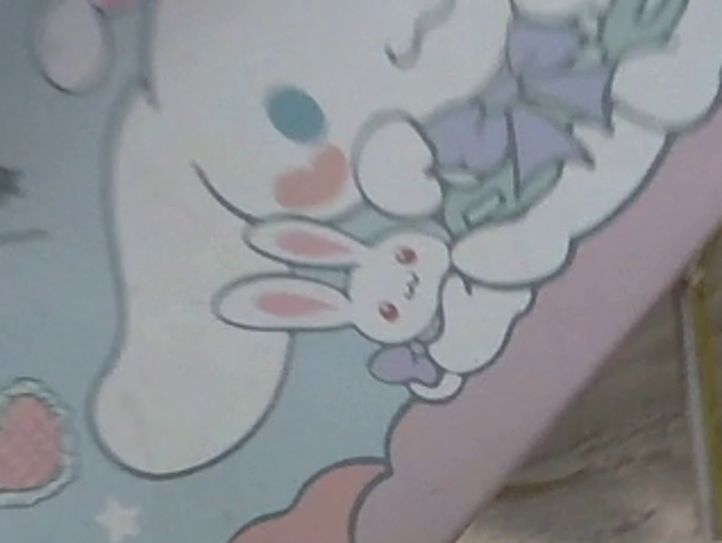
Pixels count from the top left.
How far is point <677, 387> from where the picture was taken?
A: 14 in
B: 3 in
C: 1 in
D: 7 in
D

Give an estimate of the distance between point <189, 185> and point <591, 162>.
A: 2 in
B: 1 in
A

How far does the camera sit from point <189, 185>?
A: 8 in
B: 16 in
C: 4 in
D: 32 in
C

i need the depth for point <591, 162>
A: 1 in
B: 4 in
C: 2 in
B

In the actual world, point <64, 525> is how far from point <700, 17>?
A: 2 in
B: 4 in
C: 12 in
D: 7 in
B

What's the camera depth reading for point <561, 44>?
A: 2 in
B: 1 in
C: 4 in
C

